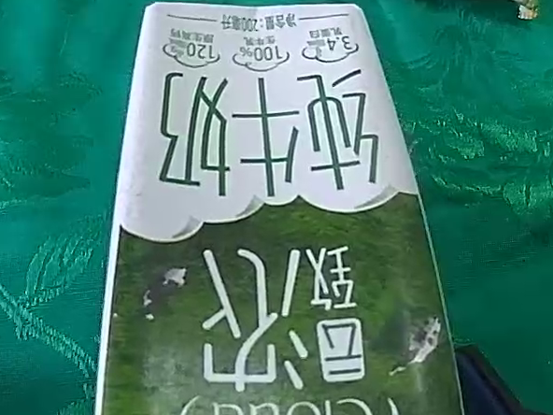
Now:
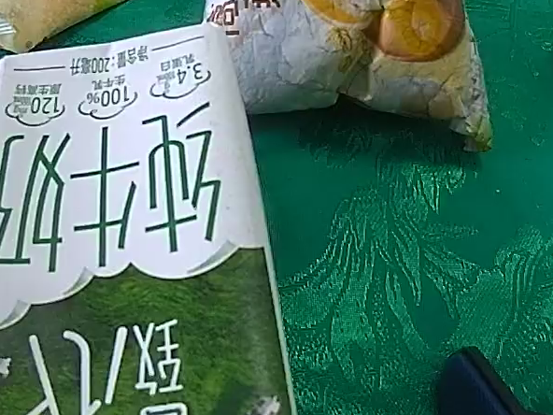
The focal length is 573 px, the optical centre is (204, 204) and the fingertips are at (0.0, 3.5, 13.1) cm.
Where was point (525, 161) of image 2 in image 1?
out of view
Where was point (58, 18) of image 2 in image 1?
out of view
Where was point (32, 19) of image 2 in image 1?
out of view
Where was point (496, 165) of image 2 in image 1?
[541, 29]
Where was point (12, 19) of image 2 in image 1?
out of view
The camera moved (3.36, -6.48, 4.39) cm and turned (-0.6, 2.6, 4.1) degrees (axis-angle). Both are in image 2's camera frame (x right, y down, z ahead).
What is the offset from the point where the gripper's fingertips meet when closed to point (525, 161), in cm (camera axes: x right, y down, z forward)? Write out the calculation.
Same point in image 1: out of view, so can't triangulate
Estimated depth ≈ 14.1 cm
Right of the camera ≈ 8.9 cm
Down from the camera ≈ -1.2 cm
Offset = (right, down, depth) - fingertips = (8.9, -1.2, 14.1) - (0.0, 3.5, 13.1) = (8.9, -4.7, 1.0) cm
Would the fingertips close on that exact spot? no
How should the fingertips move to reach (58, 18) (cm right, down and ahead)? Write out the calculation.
Same point in image 1: out of view, so can't triangulate
Estimated depth ≈ 15.9 cm
Right of the camera ≈ -4.3 cm
Down from the camera ≈ -5.5 cm
Offset = (right, down, depth) - fingertips = (-4.3, -5.5, 15.9) - (0.0, 3.5, 13.1) = (-4.3, -9.0, 2.8) cm
Would the fingertips close on that exact spot? no
